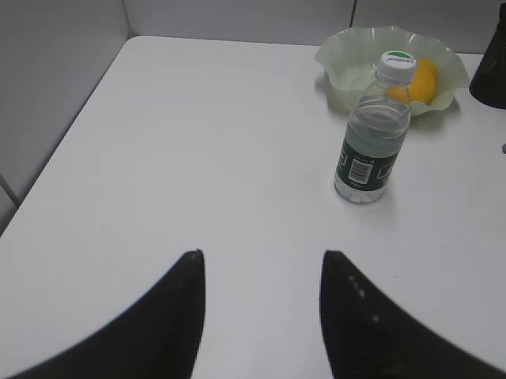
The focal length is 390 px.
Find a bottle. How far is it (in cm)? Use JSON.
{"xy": [378, 122], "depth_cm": 37.5}
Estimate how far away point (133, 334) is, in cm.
7.4
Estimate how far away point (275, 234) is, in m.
0.422
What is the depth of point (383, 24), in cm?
67.0
